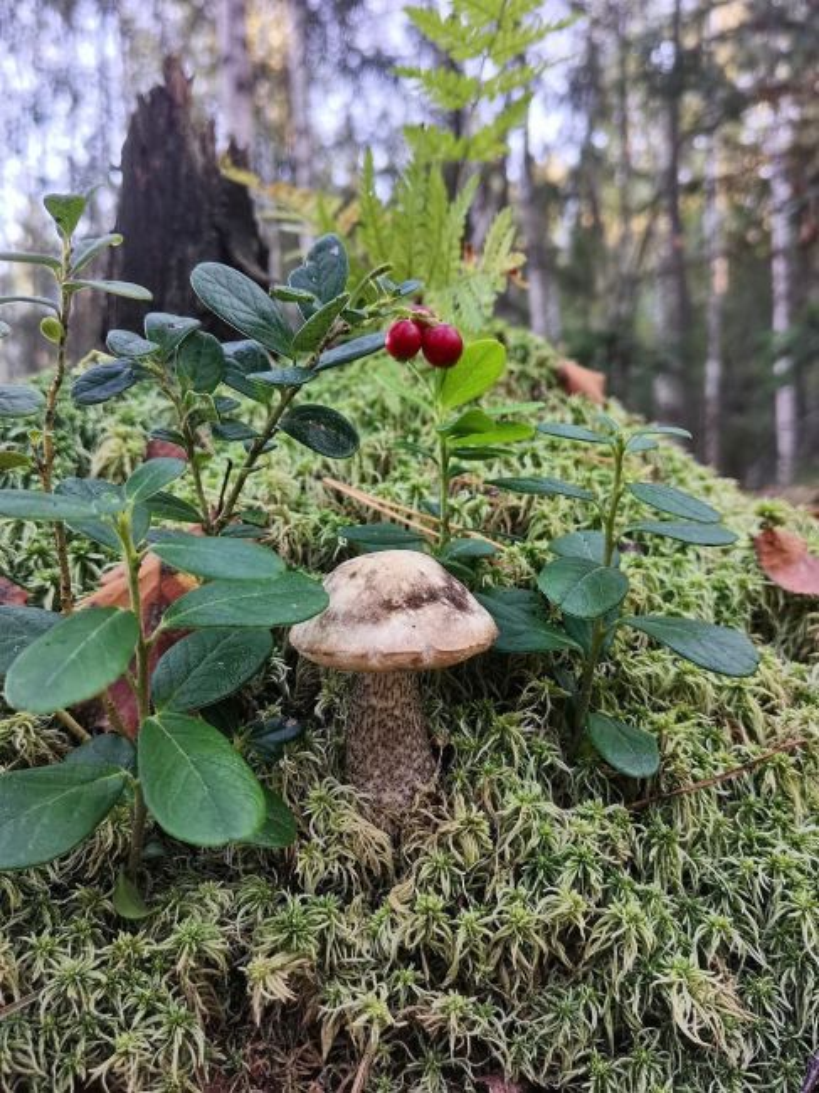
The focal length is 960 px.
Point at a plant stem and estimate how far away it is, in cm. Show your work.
Pixel: (47, 436)
Endpoints: (61, 607), (64, 241)
Span in pixels = sqrt((64 - 61)^2 + (607 - 241)^2) = 366 px
Actual span ≈ 7.1 cm
Depth = focal length * actual span / span in pixels = 960 * 7.1 / 366 = 18.6 cm
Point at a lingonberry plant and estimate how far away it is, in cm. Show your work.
Pixel: (607, 587)
Endpoints: (604, 416), (624, 772)
Span in pixels = sqrt((624 - 604)^2 + (772 - 416)^2) = 357 px
Actual span ≈ 7.4 cm
Depth = focal length * actual span / span in pixels = 960 * 7.4 / 357 = 19.9 cm
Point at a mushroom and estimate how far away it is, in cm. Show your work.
Pixel: (391, 661)
Endpoints: (384, 809), (401, 550)
Span in pixels = sqrt((401 - 384)^2 + (809 - 550)^2) = 260 px
Actual span ≈ 5.0 cm
Depth = focal length * actual span / span in pixels = 960 * 5.0 / 260 = 18.5 cm
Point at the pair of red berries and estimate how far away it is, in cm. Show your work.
Pixel: (426, 342)
Endpoints: (387, 335), (463, 348)
Span in pixels = sqrt((463 - 387)^2 + (348 - 335)^2) = 77 px
Actual span ≈ 1.6 cm
Depth = focal length * actual span / span in pixels = 960 * 1.6 / 77 = 19.9 cm
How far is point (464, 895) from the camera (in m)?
0.19
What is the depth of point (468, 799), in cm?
20.1
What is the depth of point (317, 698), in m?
0.21
